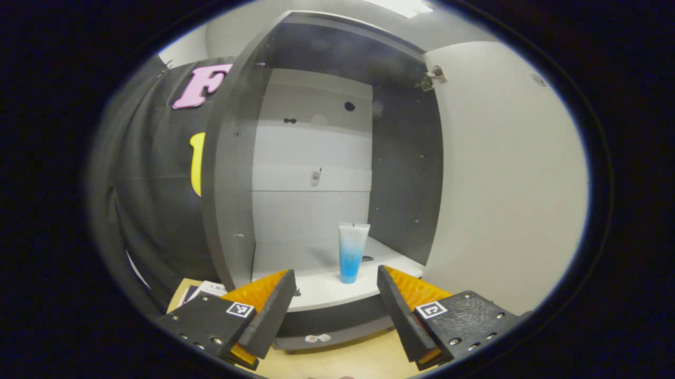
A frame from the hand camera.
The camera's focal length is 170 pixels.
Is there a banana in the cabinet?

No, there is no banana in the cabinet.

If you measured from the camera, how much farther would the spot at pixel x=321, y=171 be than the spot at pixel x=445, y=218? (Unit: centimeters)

22.0cm.

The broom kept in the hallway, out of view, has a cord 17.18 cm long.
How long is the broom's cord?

The broom's cord is 17.18 cm long.

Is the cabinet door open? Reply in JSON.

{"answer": "yes"}

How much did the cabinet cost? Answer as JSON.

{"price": null, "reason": "The photo can't show what the cabinet cost."}

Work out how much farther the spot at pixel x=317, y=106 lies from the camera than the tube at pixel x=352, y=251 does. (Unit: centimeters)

20.7cm.

